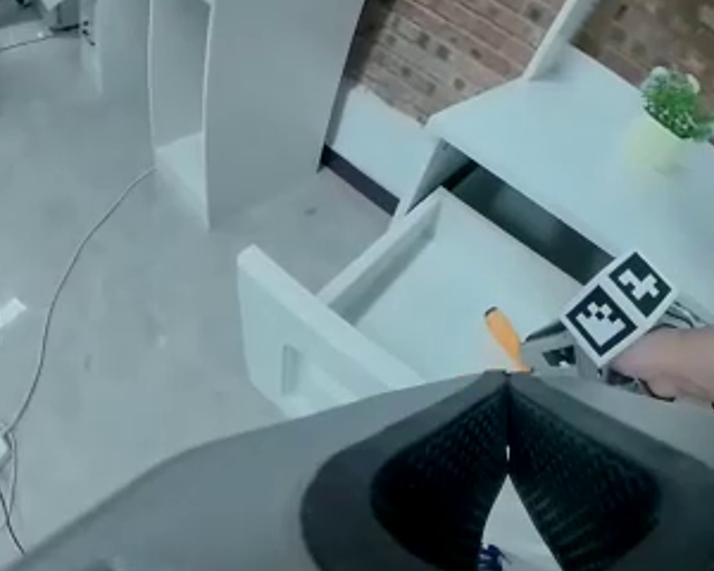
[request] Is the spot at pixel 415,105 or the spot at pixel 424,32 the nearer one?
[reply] The spot at pixel 424,32.
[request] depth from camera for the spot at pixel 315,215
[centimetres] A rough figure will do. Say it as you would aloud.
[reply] One hundred twenty-seven centimetres.
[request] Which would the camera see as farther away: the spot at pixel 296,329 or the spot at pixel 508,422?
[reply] The spot at pixel 296,329.
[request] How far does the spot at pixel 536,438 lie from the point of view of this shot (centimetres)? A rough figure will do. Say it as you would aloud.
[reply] Nine centimetres.
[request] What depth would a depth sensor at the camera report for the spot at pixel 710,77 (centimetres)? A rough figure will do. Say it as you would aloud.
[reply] Forty-six centimetres.
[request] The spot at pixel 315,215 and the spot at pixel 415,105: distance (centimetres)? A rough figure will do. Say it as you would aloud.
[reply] Fifty centimetres.
